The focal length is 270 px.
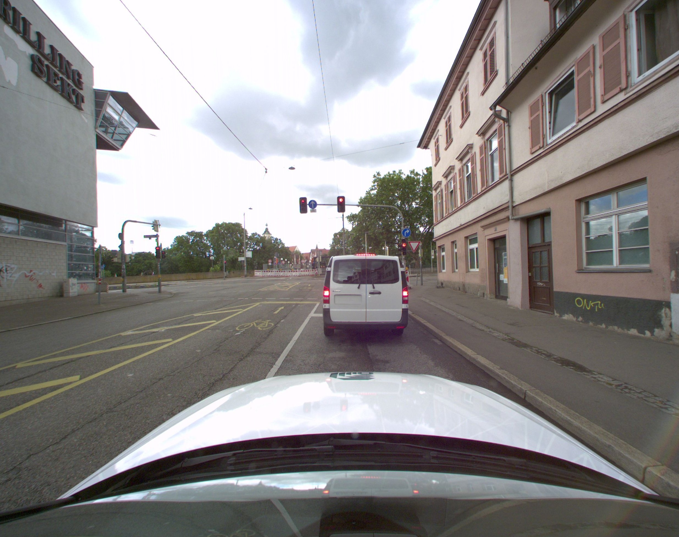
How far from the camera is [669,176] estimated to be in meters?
4.66

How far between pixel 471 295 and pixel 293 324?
914cm

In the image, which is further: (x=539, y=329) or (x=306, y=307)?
(x=306, y=307)

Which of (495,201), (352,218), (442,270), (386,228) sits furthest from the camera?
(352,218)

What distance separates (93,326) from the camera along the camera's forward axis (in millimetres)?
8119

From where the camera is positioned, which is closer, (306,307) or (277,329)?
(277,329)

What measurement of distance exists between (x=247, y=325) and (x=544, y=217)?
372 inches

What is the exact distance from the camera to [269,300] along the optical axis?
12849 mm

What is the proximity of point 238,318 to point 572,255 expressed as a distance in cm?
963

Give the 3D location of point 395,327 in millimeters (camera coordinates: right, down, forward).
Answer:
(1181, 1213, 5522)

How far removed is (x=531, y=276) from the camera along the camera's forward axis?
8695 mm

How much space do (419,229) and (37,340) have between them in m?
42.9

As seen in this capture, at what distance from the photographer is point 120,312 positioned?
11229 millimetres

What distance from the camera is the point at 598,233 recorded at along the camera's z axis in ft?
20.3

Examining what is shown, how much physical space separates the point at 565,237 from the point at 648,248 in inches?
78.1

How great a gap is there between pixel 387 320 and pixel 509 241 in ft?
22.3

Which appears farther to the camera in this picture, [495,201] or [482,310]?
[495,201]

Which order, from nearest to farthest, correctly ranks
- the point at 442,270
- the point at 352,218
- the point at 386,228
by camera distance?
the point at 442,270 < the point at 386,228 < the point at 352,218

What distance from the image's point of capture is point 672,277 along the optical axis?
4.63m

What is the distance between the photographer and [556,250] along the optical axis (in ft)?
23.9

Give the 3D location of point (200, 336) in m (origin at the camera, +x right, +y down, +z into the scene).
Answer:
(-3.25, 1.58, 6.34)

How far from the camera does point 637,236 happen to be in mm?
5366

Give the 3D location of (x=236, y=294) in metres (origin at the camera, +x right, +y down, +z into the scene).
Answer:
(-6.07, 1.51, 15.92)
